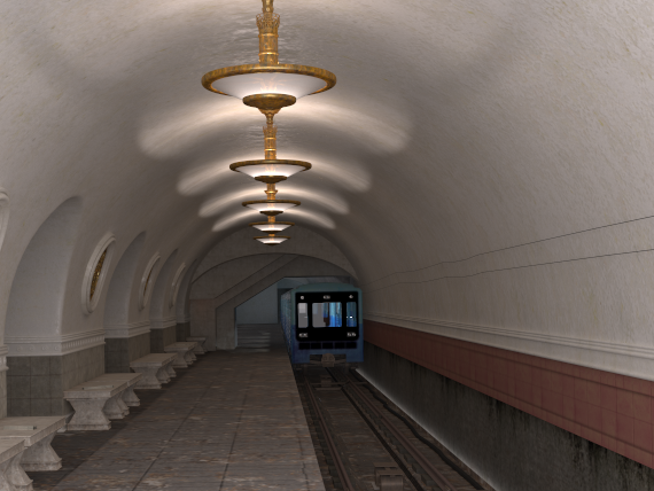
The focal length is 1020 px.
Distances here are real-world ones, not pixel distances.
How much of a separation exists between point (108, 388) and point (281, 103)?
6941 millimetres

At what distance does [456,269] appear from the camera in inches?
597

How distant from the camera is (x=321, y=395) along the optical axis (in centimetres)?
2912

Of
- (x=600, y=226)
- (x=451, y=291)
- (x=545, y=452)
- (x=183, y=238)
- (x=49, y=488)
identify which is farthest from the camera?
(x=183, y=238)

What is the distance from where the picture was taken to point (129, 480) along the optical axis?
30.4 ft

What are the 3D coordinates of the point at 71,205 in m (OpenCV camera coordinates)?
(-3.02, -0.47, 12.03)

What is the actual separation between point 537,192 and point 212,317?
79.8ft

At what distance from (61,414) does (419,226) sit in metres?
6.58

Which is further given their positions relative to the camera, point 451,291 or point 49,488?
point 451,291

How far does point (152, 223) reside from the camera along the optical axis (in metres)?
17.6

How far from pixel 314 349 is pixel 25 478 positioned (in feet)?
71.9

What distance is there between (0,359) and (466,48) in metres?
5.43

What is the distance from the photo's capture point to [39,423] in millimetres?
9501

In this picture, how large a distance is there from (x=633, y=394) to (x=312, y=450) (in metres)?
3.95

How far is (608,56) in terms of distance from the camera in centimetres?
642

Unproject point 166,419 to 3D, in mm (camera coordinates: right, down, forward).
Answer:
(-2223, 2414, 14012)

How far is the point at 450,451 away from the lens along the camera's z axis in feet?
55.3

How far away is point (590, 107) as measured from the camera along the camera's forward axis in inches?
285

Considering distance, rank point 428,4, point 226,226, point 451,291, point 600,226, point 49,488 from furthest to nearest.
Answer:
1. point 226,226
2. point 451,291
3. point 49,488
4. point 600,226
5. point 428,4

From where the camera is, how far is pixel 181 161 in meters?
14.7

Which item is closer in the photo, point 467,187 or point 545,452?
point 545,452

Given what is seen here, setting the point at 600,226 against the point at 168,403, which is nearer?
the point at 600,226

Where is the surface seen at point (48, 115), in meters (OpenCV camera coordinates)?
(-2.35, -1.10, 8.61)
